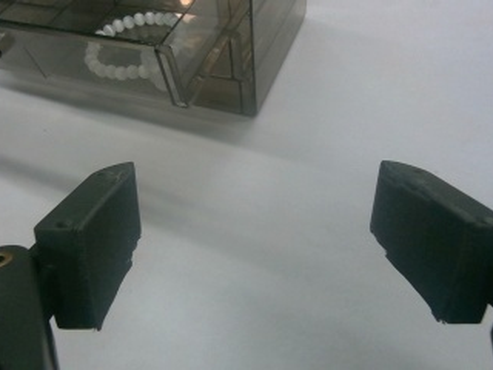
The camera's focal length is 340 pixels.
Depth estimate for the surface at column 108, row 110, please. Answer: From the lens, the surface at column 108, row 110 is about 243 millimetres away.
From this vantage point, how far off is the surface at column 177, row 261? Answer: The surface at column 177, row 261 is at a depth of 175 millimetres.
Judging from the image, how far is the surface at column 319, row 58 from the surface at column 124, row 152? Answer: The vector from the surface at column 319, row 58 to the surface at column 124, row 152 has a length of 165 millimetres.
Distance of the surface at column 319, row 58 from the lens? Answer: The distance from the camera to the surface at column 319, row 58 is 265 millimetres.
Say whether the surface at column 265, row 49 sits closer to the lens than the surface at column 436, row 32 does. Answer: yes
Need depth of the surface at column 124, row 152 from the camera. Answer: The depth of the surface at column 124, row 152 is 219 millimetres.
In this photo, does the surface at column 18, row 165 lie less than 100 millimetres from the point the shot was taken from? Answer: no
